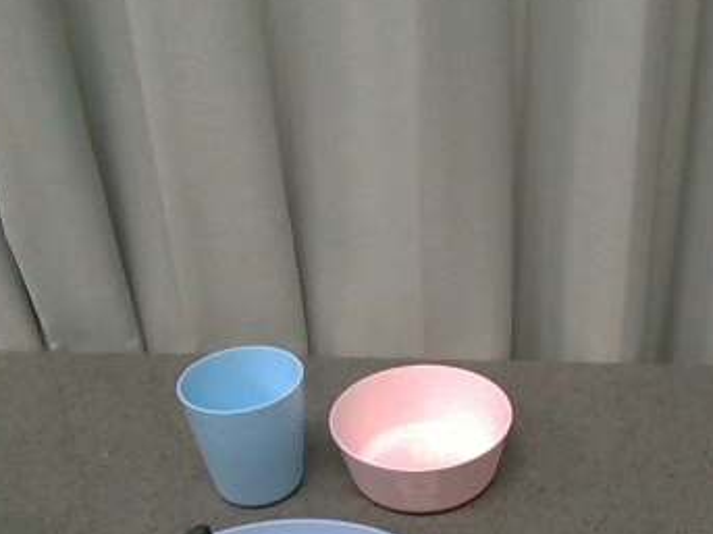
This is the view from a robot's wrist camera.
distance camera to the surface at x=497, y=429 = 532 mm
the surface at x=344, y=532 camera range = 463 mm
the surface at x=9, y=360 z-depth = 748 mm
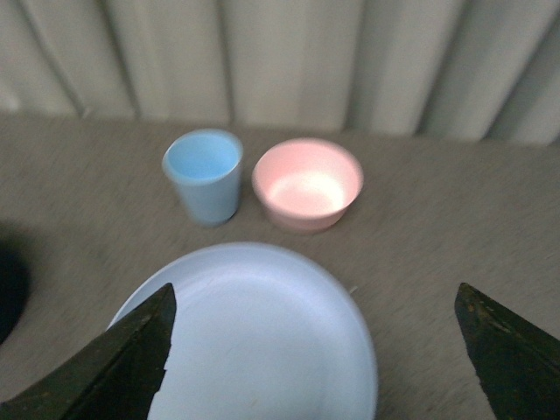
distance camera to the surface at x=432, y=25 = 403 mm
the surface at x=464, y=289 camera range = 95 mm
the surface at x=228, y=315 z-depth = 325 mm
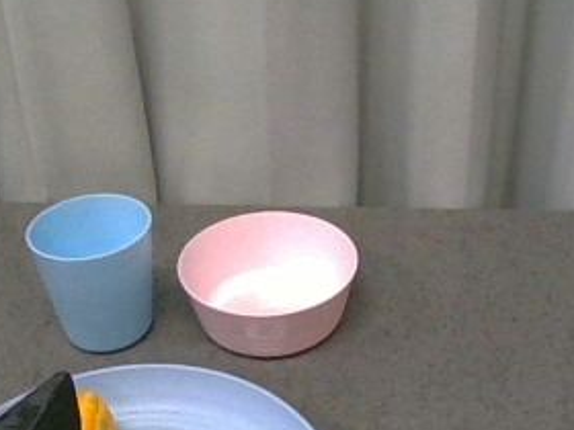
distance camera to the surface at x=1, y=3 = 631 mm
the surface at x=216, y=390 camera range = 469 mm
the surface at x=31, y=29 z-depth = 618 mm
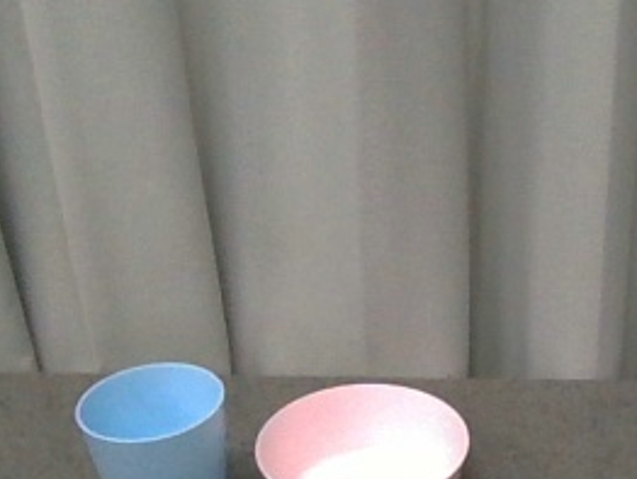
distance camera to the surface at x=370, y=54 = 593 mm
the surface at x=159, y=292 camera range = 685 mm
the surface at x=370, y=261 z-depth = 650 mm
